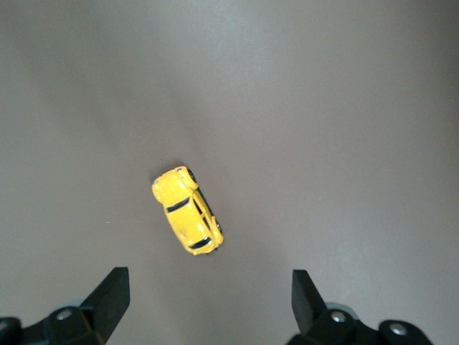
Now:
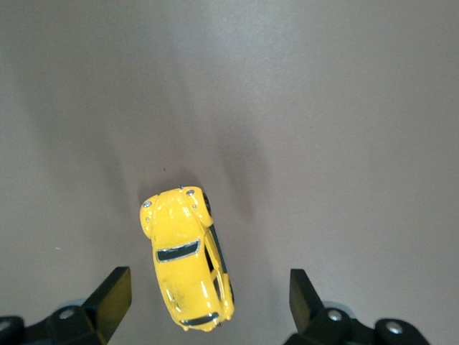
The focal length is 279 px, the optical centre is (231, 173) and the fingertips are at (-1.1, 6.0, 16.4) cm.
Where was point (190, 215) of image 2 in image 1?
[181, 183]
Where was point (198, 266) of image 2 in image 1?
[191, 211]
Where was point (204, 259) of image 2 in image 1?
[194, 207]
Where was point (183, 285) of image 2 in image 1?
[185, 223]
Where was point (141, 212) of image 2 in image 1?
[153, 187]
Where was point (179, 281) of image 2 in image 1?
[182, 221]
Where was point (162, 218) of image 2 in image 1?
[165, 189]
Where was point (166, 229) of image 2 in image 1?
[169, 194]
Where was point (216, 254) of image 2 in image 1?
[203, 204]
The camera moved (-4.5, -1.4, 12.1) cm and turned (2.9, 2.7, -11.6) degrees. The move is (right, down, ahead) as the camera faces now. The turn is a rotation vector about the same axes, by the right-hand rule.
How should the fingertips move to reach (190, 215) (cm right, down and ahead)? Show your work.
Match in image 1: (181, 183)
Lens distortion: small
Corrected for the turn = (181, 183) rotated by (-2.9, -2.7, 11.6) degrees = (165, 186)
Disparity in y = 186 - 215 = -29 px
Pixels from centre = 186 - 173 = 13 px
Depth = (focal length * move down - pixels from centre * move ahead) / disparity = (279 * (-1.4) - 13 * 12.1) / (-29) = (-390.6 - 157.3) / (-29) = -547.9 / (-29) = 18.9 cm
Right of the camera = (x - centre x) * depth / focal length = (190 - 231) * 18.9 / 279 = -2.8 cm
Down from the camera = (y - centre y) * depth / focal length = (215 - 173) * 18.9 / 279 = 2.8 cm
From the fingertips = (right, down, depth) - fingertips = (-2.8, 2.8, 18.9) - (-1.1, 6.0, 16.4) = (-1.7, -3.2, 2.5) cm
Would closing now pinch that exact spot? no
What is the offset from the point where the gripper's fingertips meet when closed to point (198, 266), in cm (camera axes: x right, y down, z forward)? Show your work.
Match in image 1: (191, 211)
Lens distortion: small
Corrected for the turn = (191, 211) rotated by (-2.9, -2.7, 11.6) degrees = (169, 215)
Disparity in y = 215 - 266 = -51 px
Pixels from centre = 215 - 173 = 42 px
Depth = (focal length * move down - pixels from centre * move ahead) / disparity = (279 * (-1.4) - 42 * 12.1) / (-51) = (-390.6 - 508.2) / (-51) = -898.8 / (-51) = 17.6 cm
Right of the camera = (x - centre x) * depth / focal length = (198 - 231) * 17.6 / 279 = -2.1 cm
Down from the camera = (y - centre y) * depth / focal length = (266 - 173) * 17.6 / 279 = 5.9 cm
From the fingertips = (right, down, depth) - fingertips = (-2.1, 5.9, 17.6) - (-1.1, 6.0, 16.4) = (-1.0, -0.1, 1.2) cm
Would closing now pinch that exact spot? maybe
